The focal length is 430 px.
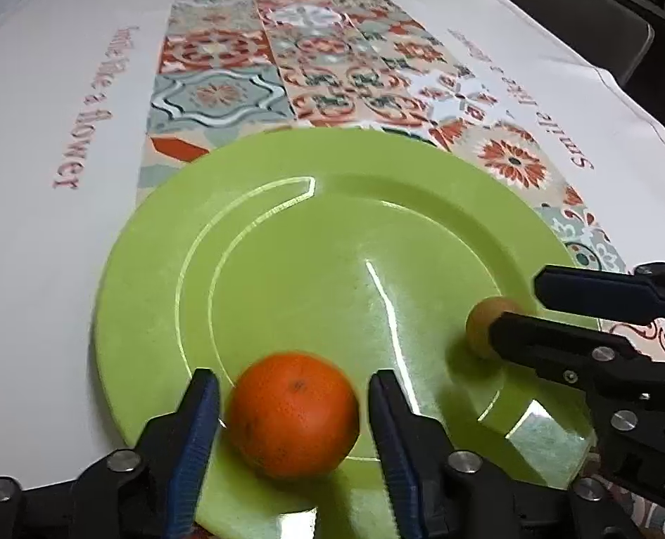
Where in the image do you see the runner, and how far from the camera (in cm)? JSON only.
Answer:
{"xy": [229, 74], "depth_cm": 31.3}

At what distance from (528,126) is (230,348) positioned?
30.7cm

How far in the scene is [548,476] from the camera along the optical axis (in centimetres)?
13.3

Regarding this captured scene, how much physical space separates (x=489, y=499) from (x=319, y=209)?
16.9 cm

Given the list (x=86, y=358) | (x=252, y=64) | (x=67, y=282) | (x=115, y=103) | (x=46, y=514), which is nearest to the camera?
(x=46, y=514)

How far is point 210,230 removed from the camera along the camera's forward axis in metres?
0.19

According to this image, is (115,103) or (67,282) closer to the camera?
(67,282)

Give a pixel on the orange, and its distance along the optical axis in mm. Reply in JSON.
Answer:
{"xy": [292, 414], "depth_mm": 105}

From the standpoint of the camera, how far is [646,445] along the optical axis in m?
0.07

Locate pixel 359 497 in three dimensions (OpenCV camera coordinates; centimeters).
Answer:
(1.0, 7.5, 12.8)

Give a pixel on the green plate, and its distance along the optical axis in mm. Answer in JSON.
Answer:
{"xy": [340, 242], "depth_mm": 205}

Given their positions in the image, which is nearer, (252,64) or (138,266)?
(138,266)

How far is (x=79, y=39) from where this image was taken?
0.36 metres

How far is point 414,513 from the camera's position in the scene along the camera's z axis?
0.07 m

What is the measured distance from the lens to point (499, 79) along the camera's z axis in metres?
0.39

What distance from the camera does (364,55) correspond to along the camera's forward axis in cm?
36.6

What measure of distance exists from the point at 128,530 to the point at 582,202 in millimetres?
317

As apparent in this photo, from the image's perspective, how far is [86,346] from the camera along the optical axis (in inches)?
6.25

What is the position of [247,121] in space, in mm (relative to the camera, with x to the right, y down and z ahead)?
(-55, -97, 269)

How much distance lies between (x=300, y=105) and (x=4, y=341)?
0.24 metres
